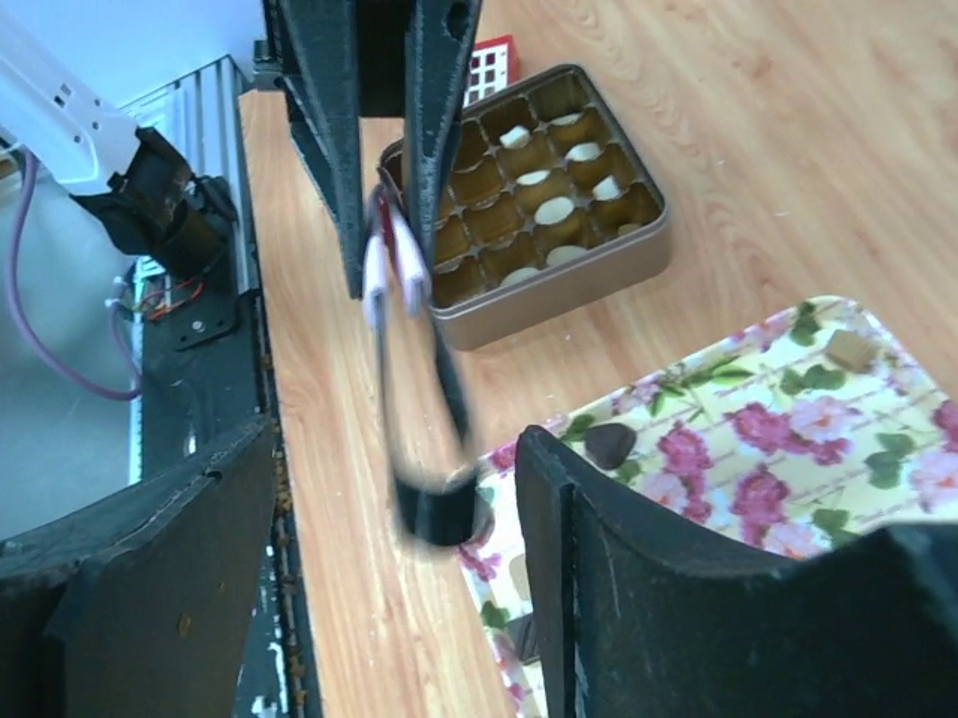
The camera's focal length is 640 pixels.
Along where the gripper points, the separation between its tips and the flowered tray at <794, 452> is 12.0 cm.
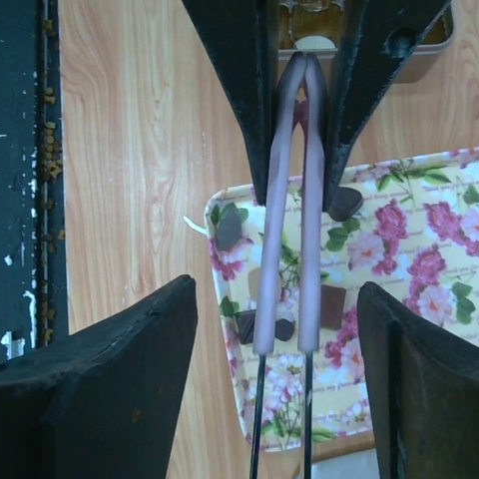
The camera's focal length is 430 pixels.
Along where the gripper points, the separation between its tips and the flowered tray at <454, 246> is 15.5 cm.
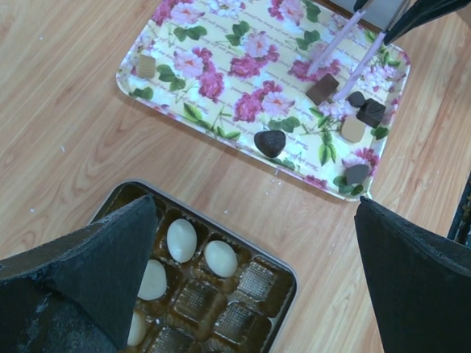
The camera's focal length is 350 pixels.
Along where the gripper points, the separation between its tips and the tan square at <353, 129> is 20.3 cm.
